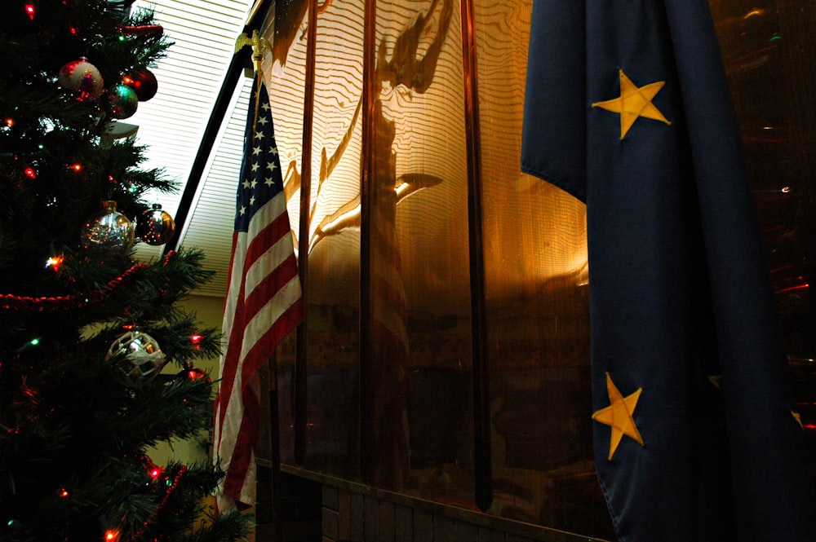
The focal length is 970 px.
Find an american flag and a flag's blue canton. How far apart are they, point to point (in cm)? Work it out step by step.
American flag: pixel (253, 302), depth: about 294.1 cm
Flag's blue canton: pixel (258, 163), depth: about 314.0 cm
Gap in the image plane: about 44.6 cm
Depth gap = 314.0 - 294.1 = 19.9 cm
Straight-line distance = sqrt(gap in the image plane^2 + depth gap^2) = sqrt(44.6^2 + 19.9^2) = 48.8 cm
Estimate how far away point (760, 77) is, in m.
1.85
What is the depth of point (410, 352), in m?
2.68
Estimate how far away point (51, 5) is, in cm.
198.7
